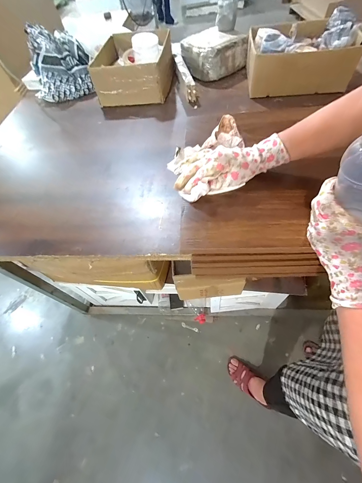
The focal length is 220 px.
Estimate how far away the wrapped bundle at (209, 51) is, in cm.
85.7
